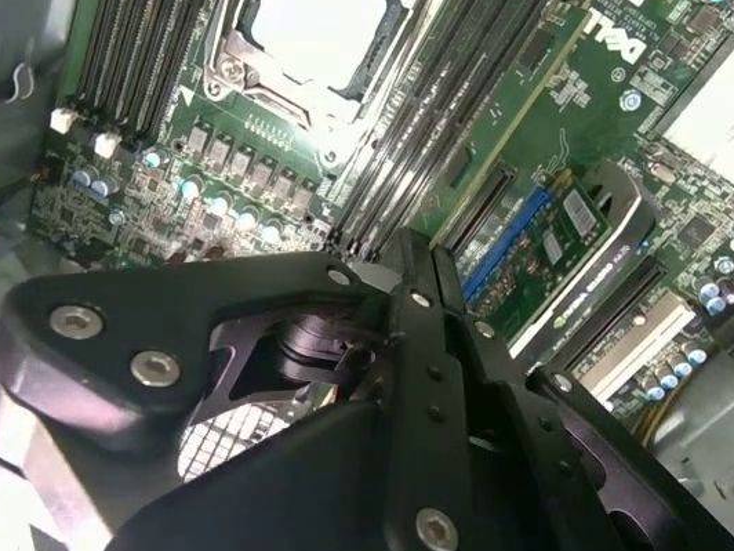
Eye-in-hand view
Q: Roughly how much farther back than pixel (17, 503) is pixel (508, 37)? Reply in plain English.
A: The gap is 12.7cm.
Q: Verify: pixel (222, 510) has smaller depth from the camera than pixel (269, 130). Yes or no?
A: Yes.
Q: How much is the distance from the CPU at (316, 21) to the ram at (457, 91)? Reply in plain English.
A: ~6.1cm
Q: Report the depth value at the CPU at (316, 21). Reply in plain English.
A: Estimated at 21.0cm.
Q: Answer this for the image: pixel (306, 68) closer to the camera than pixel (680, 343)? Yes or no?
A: Yes.
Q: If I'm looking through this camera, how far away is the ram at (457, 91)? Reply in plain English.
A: It's roughly 22.0cm from the lens.
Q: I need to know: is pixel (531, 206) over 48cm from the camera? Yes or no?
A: No.
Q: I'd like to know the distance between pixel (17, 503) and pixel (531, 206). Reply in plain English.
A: It's about 20.6cm.
